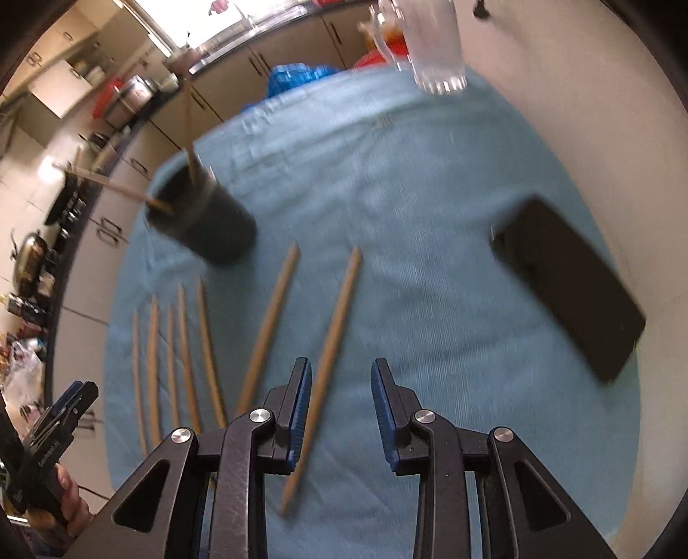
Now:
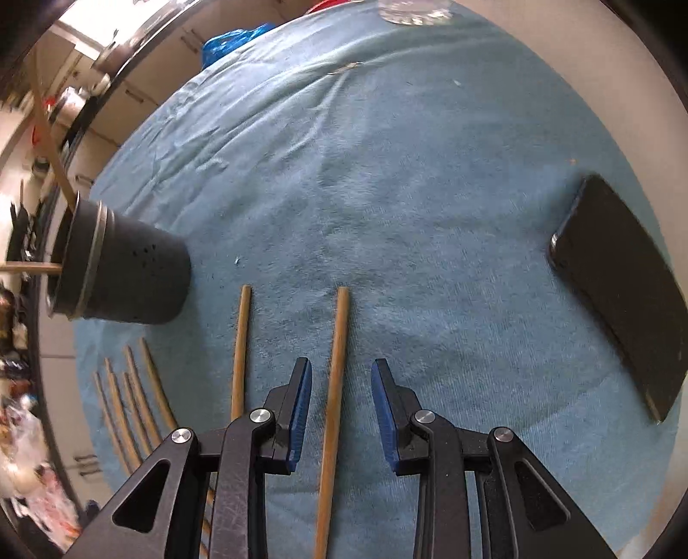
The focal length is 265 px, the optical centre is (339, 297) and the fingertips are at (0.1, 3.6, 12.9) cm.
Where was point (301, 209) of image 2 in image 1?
[339, 206]
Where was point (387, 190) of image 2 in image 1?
[395, 199]
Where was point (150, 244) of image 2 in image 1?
[232, 212]
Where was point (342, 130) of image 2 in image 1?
[373, 162]
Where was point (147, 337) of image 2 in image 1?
[204, 279]
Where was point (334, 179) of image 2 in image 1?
[363, 191]
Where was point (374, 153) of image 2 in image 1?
[392, 179]
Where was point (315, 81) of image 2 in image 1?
[360, 127]
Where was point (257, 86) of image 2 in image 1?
[318, 121]
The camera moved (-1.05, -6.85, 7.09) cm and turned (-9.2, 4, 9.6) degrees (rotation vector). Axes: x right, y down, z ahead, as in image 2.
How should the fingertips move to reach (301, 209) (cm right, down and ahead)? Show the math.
Match in image 1: (339, 206)
Lens distortion: too large to triangulate
Depth by eye: about 15.1 cm
Right of the camera: about -2.3 cm
Down from the camera: about -5.2 cm
Offset = (right, down, depth) - fingertips = (-2.3, -5.2, 15.1) - (0.1, 3.6, 12.9) = (-2.4, -8.8, 2.2) cm
If I closed now, would that point be between the fingertips? no
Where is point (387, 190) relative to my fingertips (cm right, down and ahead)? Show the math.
Match in image 1: (395, 199)
Lens distortion: too large to triangulate
Depth by eye: about 13.6 cm
Right of the camera: about 2.7 cm
Down from the camera: about -5.9 cm
Offset = (right, down, depth) - fingertips = (2.7, -5.9, 13.6) - (0.1, 3.6, 12.9) = (2.6, -9.5, 0.7) cm
If I closed now, would that point be between the fingertips? no
